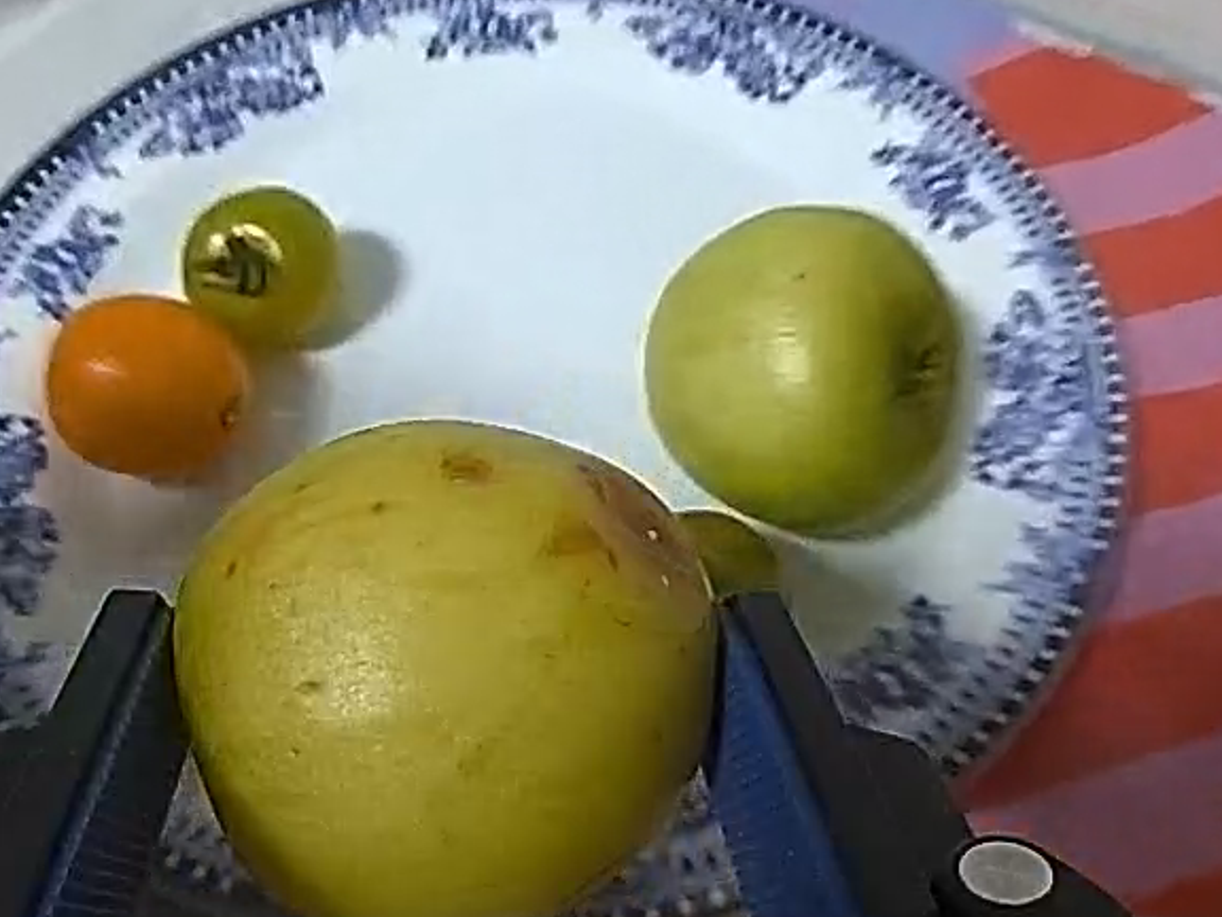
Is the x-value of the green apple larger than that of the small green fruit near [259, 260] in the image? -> Yes.
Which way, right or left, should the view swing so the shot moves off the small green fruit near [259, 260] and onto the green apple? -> Right.
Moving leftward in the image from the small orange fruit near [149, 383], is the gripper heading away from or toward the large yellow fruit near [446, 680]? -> Away from.
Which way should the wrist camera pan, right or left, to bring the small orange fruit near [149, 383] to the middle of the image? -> Left.
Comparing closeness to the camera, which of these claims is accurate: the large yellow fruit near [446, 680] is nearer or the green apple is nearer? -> The large yellow fruit is nearer.
